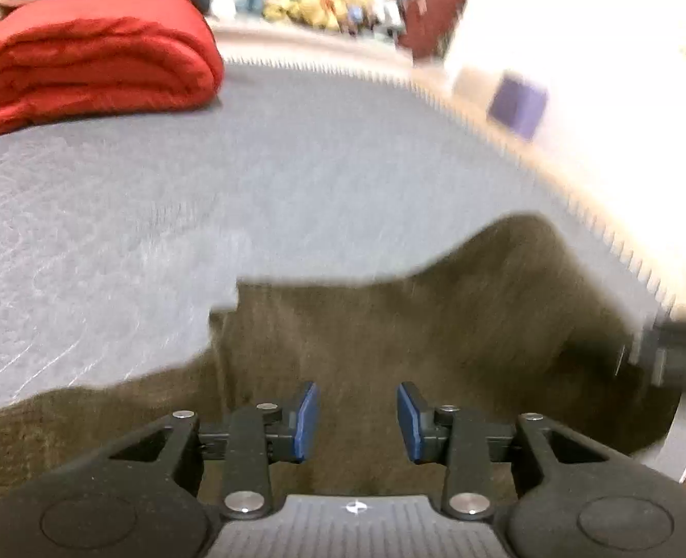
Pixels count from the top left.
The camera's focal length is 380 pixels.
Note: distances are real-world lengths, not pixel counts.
dist the point at 232,155 to the point at 398,151?
~0.347 m
distance from the folded red blanket @ 87,61 to the point at 149,304?
~0.557 m
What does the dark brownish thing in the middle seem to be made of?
It seems to be made of fabric.
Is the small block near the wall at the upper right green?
No, it's purple.
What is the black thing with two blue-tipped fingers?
It is a gripper.
